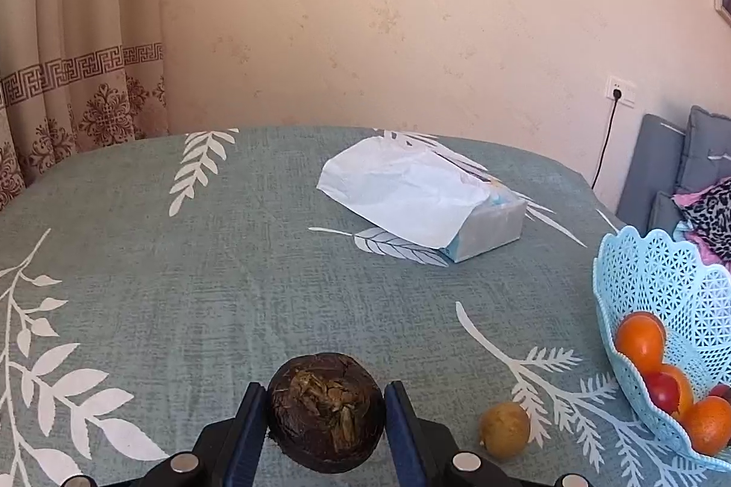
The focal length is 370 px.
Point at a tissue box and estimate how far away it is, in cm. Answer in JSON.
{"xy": [486, 228], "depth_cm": 26.2}
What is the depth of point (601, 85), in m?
0.871
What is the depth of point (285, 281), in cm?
24.7
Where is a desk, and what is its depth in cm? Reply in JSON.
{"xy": [149, 292], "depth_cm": 23.3}
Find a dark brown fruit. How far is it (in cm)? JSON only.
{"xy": [323, 421], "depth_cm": 10.5}
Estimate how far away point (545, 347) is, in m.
0.207
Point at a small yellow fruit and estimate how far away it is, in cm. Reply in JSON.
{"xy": [504, 430], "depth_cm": 14.8}
